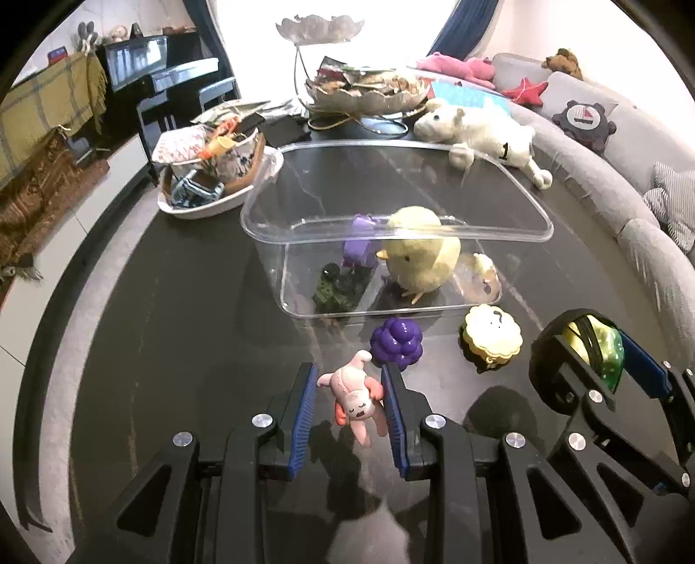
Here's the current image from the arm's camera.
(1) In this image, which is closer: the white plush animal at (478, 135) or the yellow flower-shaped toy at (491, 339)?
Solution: The yellow flower-shaped toy is closer.
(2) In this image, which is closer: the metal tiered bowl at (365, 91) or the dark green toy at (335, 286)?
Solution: The dark green toy is closer.
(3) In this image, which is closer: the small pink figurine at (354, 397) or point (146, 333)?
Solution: The small pink figurine at (354, 397) is closer.
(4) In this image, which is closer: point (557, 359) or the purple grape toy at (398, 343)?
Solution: Point (557, 359) is closer.
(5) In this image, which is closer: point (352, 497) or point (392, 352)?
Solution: Point (352, 497) is closer.
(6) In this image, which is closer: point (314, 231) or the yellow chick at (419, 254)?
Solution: Point (314, 231) is closer.
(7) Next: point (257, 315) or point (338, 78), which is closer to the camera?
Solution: Point (257, 315), it seems.
